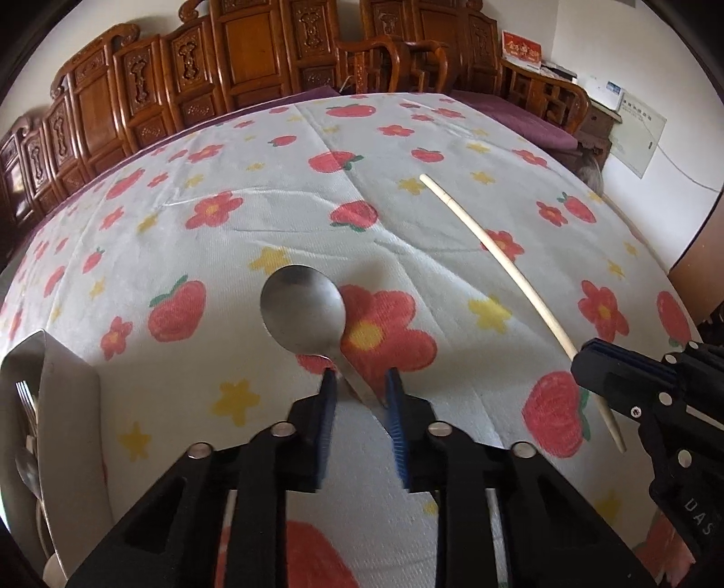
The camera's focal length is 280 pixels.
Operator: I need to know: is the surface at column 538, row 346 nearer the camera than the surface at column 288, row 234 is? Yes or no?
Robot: yes
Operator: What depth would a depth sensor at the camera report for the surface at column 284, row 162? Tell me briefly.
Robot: 25.1 centimeters, roughly.
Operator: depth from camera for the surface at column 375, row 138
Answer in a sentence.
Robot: The camera is 28.2 centimeters from the surface at column 375, row 138.
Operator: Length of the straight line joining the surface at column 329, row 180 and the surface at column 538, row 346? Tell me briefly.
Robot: Looks like 20.8 centimeters.
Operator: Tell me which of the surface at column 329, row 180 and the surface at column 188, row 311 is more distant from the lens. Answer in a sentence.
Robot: The surface at column 329, row 180 sits farther back.
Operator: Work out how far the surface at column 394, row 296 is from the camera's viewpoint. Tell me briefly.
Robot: Looks like 15.7 centimeters.
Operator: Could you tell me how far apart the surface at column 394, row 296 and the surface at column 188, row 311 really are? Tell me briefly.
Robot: Roughly 12.9 centimeters in a straight line.
